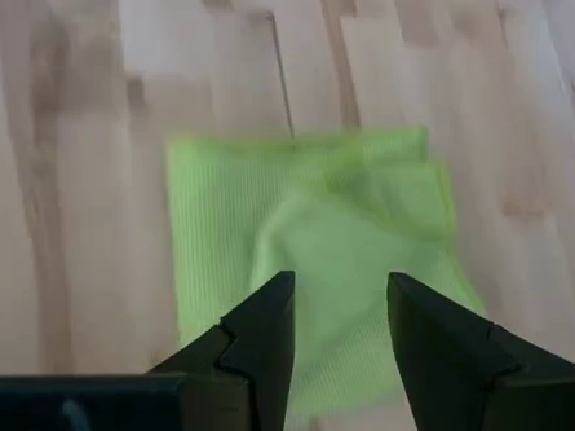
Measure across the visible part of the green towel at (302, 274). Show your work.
Physical size ≈ 15.5 cm
Edges: (176, 283), (457, 265)
Size in the image = sqrt((457 - 176)^2 + (283 - 265)^2) = 282 px
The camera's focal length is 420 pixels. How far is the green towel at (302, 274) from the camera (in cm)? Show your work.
Distance from the camera = focal length * physical size / size in the image = 420 * 15.5 / 282 = 23.1 cm
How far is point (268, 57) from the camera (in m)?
0.25
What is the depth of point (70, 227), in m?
0.20
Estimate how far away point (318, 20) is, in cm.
26.2
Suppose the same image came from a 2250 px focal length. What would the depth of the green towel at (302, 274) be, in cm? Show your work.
Distance from the camera = focal length * physical size / size in the image = 2250 * 15.5 / 282 = 123.7 cm
